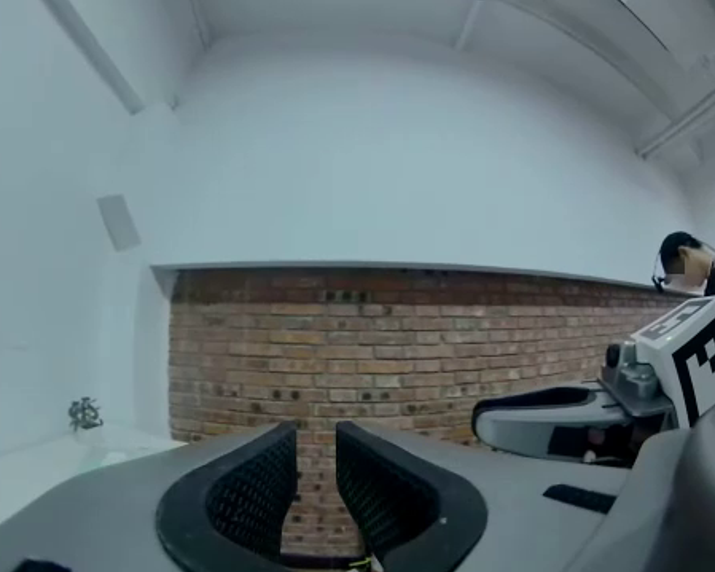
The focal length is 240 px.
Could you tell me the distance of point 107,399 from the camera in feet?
1.880

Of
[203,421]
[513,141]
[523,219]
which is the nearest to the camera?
[203,421]

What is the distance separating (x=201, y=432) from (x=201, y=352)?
0.361 metres

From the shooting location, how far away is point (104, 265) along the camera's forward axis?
64.1cm

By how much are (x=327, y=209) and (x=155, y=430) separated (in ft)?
3.858

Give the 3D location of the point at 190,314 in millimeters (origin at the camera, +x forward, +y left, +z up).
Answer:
(899, 733, -120)

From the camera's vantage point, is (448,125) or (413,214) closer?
(413,214)

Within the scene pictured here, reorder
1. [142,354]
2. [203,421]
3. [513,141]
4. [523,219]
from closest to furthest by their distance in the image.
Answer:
[142,354] → [203,421] → [523,219] → [513,141]

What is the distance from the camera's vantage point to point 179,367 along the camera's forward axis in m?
0.840

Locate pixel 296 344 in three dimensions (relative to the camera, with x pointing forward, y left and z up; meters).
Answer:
(0.943, 0.244, -0.242)

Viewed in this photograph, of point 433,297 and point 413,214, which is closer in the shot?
point 413,214

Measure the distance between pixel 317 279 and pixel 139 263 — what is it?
2.463 feet

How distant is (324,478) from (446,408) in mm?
606

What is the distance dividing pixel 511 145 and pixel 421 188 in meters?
0.697

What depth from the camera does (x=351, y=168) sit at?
971 millimetres

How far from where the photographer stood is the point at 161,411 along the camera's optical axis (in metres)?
0.746

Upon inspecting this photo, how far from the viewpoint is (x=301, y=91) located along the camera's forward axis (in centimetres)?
105.2

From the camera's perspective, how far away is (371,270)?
1.056 metres

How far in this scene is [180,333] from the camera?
873mm

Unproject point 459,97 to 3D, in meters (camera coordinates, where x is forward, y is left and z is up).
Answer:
(1.181, -0.611, 1.064)

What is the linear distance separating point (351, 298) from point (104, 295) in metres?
1.028

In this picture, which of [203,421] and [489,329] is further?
[489,329]

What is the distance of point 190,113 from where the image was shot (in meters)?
0.950
